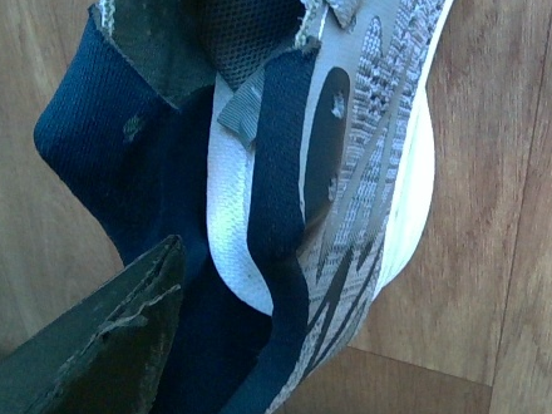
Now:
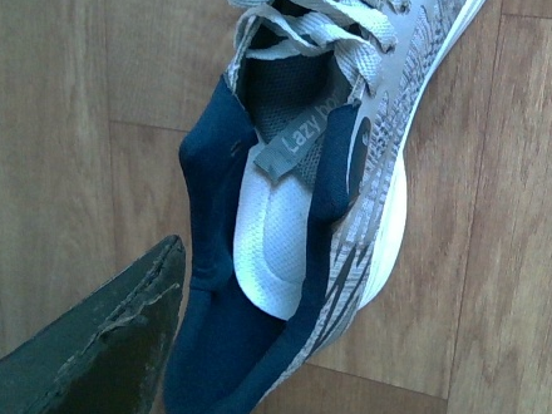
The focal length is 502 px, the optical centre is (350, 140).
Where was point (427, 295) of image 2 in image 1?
[465, 271]
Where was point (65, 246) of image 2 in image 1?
[51, 208]
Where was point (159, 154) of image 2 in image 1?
hidden
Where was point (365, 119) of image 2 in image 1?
[335, 72]
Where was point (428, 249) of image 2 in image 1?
[465, 216]
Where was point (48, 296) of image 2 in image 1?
[45, 260]
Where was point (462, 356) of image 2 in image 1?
[510, 342]
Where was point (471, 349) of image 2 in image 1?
[522, 334]
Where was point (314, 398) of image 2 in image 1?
[336, 375]
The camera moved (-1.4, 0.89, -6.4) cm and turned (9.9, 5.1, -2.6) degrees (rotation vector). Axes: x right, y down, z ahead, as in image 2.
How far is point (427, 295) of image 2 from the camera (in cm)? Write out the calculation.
Match in image 1: (465, 271)
Lens distortion: small
Without the rotation = (465, 271) rotated by (-9.9, -5.1, 2.6) degrees = (416, 370)
Disparity in y = 370 - 295 = 75 px
Pixels from centre = 370 - 140 = 230 px
Depth = (focal length · move down - pixels from centre · move ahead) / disparity = (502 · 0.89 - 230 · (-6.4)) / 75 = (446.78 - (-1472)) / 75 = 1918.78 / 75 = 25.6 cm
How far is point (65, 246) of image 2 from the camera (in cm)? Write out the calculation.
Match in image 1: (51, 208)
Lens distortion: small
Without the rotation = (51, 208) rotated by (-9.9, -5.1, 2.6) degrees = (-32, 290)
Disparity in x = -32 - 65 = -97 px
Pixels from centre = -32 - 350 = -382 px
Depth = (focal length · move right - pixels from centre · move ahead) / disparity = (502 · (-1.4) - (-382) · (-6.4)) / (-97) = (-702.8 - 2444.8) / (-97) = -3147.6 / (-97) = 32.4 cm
